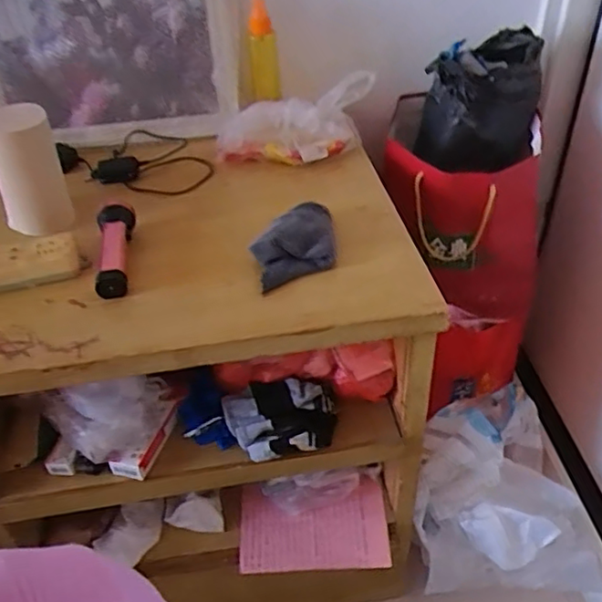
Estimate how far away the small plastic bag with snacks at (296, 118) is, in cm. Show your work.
Edge pixels: (217, 139), (370, 91)
True size ≈ 21.4 cm
Apparent size = √((370 − 217)² + (139 − 91)²) = 160 px
Focal length ≈ 630 px
Depth = focal length × true size / apparent size = 630 × 21.4 / 160 = 84.3 cm
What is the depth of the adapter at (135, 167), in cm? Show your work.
Edge pixels: (56, 143), (211, 177)
True size ≈ 21.5 cm
Apparent size = √((211 − 56)² + (177 − 143)²) = 159 px
Depth = focal length × true size / apparent size = 630 × 21.5 / 159 = 85.2 cm
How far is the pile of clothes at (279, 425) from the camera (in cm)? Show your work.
Edge pixels: (227, 428), (335, 405)
True size ≈ 13.4 cm
Apparent size = √((335 − 227)² + (428 − 405)²) = 110 px
Depth = focal length × true size / apparent size = 630 × 13.4 / 110 = 76.7 cm
